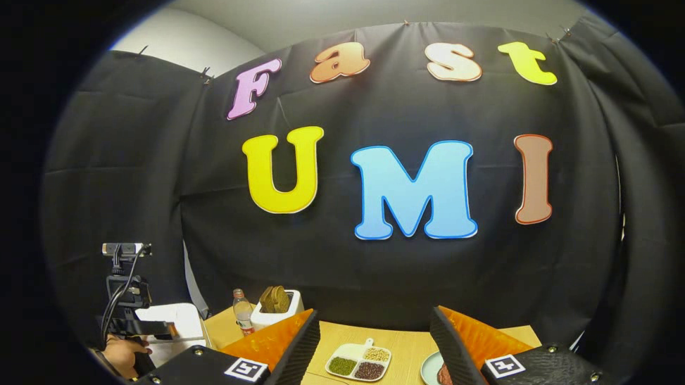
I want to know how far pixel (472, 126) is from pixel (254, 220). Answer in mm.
Just about 775mm.
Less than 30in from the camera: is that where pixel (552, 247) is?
yes
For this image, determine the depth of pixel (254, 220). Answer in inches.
The depth is 29.3in.
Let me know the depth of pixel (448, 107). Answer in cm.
It's about 57.8cm away.
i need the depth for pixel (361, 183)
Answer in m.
0.633m.
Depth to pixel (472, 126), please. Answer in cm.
Pixel (472, 126) sits about 54.8cm away.
